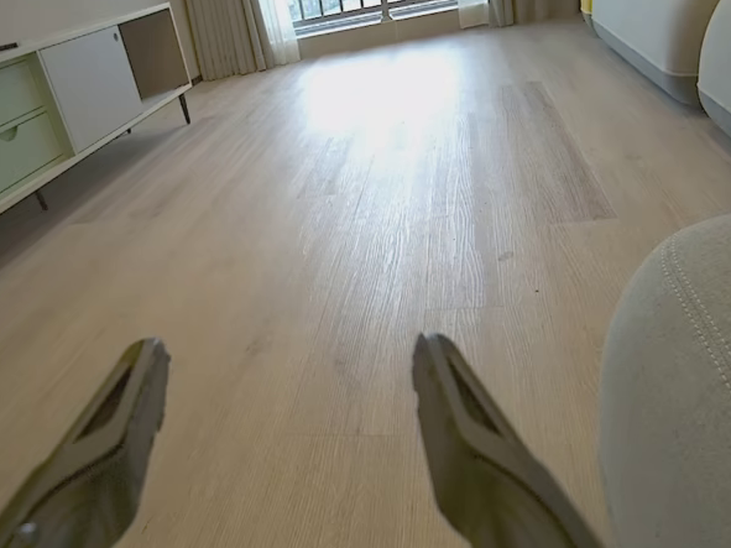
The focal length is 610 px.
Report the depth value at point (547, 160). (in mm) About 1525 mm.
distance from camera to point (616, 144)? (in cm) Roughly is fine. About 153 cm.
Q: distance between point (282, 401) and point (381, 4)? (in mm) About 3000 mm.
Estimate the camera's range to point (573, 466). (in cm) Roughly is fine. About 72 cm.
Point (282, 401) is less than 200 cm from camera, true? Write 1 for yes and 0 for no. 1
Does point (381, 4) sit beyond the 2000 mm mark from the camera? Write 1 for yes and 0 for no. 1
